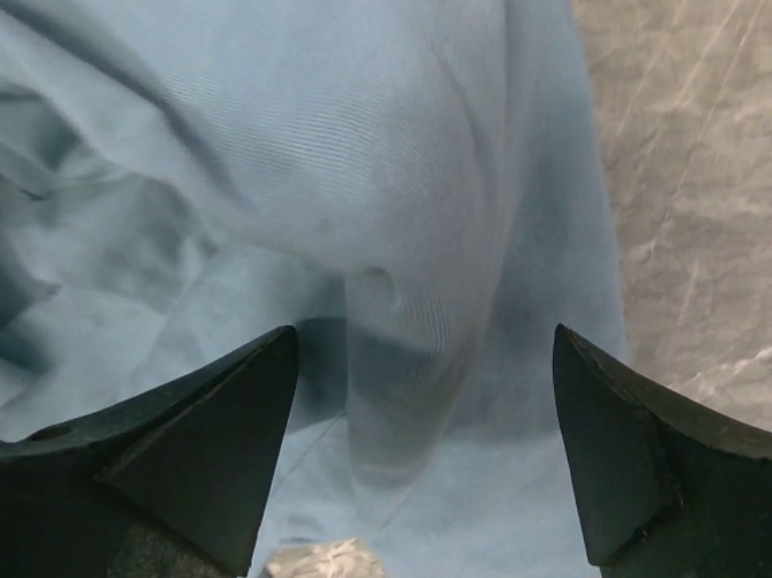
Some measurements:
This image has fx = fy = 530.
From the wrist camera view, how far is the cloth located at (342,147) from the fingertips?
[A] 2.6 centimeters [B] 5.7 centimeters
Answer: B
